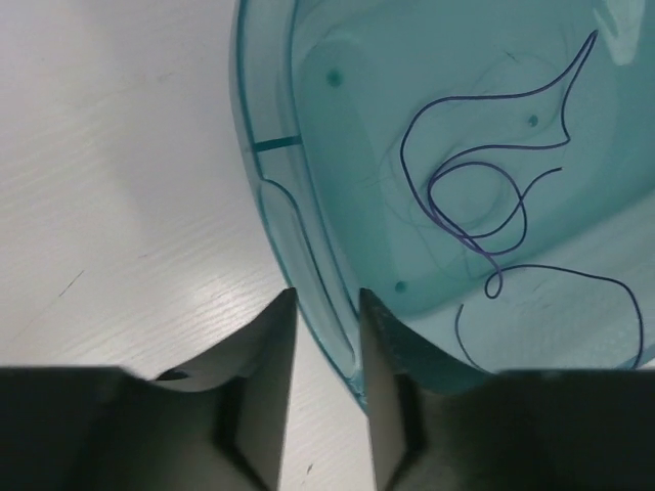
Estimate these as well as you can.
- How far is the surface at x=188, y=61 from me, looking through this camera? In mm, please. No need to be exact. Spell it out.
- One hundred ninety-one millimetres.
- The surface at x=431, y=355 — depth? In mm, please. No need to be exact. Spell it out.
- Eighty-four millimetres.
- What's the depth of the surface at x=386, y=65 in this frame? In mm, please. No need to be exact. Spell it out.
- Two hundred twenty-two millimetres.
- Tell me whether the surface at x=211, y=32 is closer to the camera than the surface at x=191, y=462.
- No.
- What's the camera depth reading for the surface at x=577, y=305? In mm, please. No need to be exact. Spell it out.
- Three hundred sixteen millimetres.
